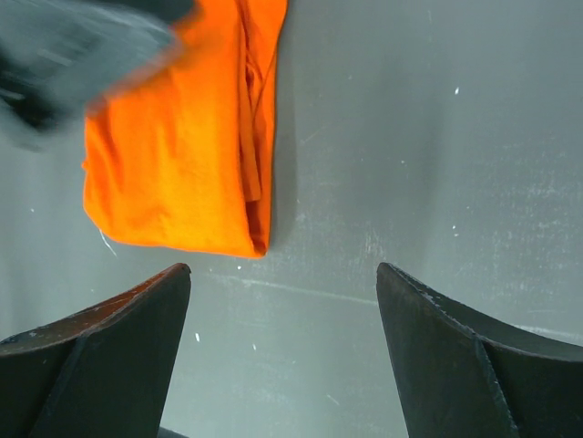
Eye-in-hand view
Q: Tell me how far into the scene the point at 173,212 sits, measured from the camera. Answer in cm. Number only.
A: 26.7
Q: Of the two, the point at 12,303 and the point at 152,235, which one is farther back?
A: point at 12,303
Q: how far behind the point at 71,390, depth-wise, is the point at 347,293 in cm? Number only.
A: 19.9
Q: Which is further into the scene, the point at 149,294 or the point at 484,419?
A: point at 149,294
Q: Roughly how far is the point at 71,390 from the point at 484,419 in the actual scene in cm? Number only.
A: 8.1
